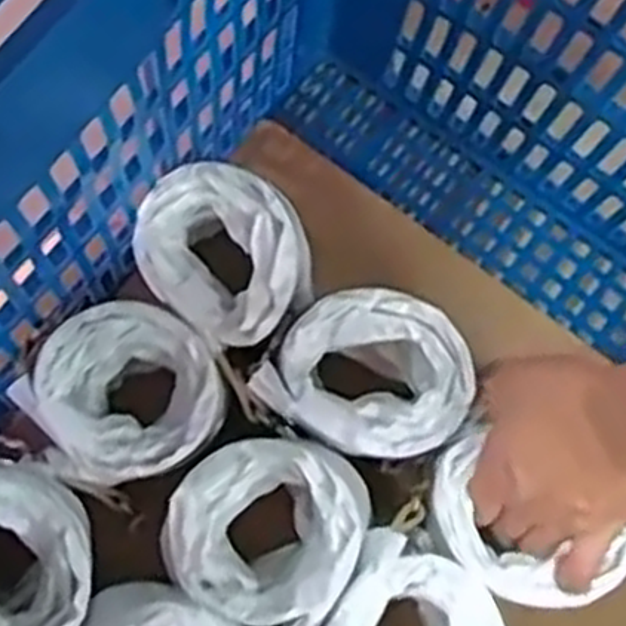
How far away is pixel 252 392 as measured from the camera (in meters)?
0.549

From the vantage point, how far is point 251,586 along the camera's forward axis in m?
0.541

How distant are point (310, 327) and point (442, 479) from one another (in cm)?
10.4

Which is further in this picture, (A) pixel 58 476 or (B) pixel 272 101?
(B) pixel 272 101

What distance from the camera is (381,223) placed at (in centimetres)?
67.6

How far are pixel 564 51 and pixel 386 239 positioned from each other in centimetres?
17.8

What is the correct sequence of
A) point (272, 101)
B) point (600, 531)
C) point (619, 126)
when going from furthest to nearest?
point (272, 101)
point (619, 126)
point (600, 531)

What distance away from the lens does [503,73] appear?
1.951 ft

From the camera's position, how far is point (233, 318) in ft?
1.853

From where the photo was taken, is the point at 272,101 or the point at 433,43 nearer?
the point at 433,43

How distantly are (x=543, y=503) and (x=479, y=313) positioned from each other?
0.607 ft

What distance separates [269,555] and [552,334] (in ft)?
0.753

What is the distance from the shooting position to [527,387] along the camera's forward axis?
1.702 ft

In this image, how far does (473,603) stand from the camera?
526mm

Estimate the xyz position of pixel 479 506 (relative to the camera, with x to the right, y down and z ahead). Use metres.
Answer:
(0.087, 0.101, 0.552)

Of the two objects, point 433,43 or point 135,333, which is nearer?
point 135,333

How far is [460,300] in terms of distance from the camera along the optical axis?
672 mm

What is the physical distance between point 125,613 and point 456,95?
369mm

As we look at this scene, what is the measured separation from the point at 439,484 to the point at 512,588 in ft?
0.200

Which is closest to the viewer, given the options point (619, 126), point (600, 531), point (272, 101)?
point (600, 531)

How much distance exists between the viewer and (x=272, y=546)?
60.1cm

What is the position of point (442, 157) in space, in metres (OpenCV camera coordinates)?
(0.088, -0.106, 0.698)

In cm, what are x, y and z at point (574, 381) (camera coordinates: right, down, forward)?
(12.3, 3.2, 49.3)
